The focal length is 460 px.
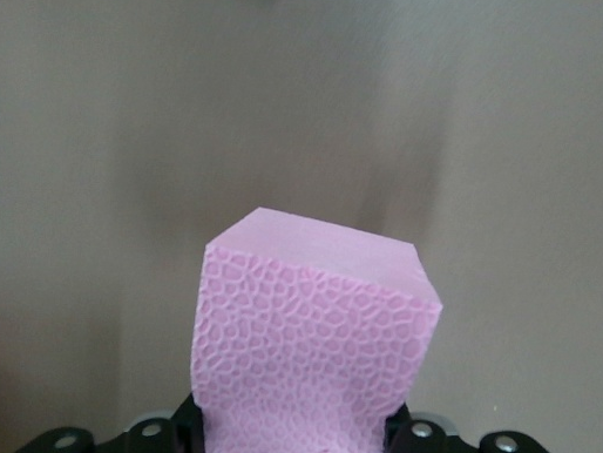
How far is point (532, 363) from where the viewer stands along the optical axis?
0.690 feet

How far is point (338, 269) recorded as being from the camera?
11.7 cm

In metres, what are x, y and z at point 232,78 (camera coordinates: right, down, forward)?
(-0.030, -0.065, 0.201)

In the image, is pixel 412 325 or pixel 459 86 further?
pixel 459 86

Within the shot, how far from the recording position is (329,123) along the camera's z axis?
0.201m

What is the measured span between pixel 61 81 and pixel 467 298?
20.8 cm

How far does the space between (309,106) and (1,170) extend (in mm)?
143

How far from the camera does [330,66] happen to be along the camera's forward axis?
19.8 centimetres

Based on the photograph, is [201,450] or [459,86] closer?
[201,450]

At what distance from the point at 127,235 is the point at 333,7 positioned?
137mm

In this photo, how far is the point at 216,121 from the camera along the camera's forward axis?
0.671 ft

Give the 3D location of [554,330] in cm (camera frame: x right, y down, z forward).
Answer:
(12.0, 4.9, 20.7)

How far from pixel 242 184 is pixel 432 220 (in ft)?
0.287

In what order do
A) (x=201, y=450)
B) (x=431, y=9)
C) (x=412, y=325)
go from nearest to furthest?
1. (x=412, y=325)
2. (x=201, y=450)
3. (x=431, y=9)

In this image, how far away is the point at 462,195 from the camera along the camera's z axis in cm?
20.2

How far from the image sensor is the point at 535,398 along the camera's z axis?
21.2 centimetres

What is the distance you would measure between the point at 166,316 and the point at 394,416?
0.427 feet

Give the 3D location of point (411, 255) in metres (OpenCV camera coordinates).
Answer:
(0.037, 0.010, 0.153)

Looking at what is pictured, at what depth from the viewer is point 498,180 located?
0.655ft

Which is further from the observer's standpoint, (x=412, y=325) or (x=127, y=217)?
(x=127, y=217)

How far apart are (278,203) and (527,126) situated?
116 millimetres

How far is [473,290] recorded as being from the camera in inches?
8.16

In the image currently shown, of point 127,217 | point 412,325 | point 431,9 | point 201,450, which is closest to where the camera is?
point 412,325
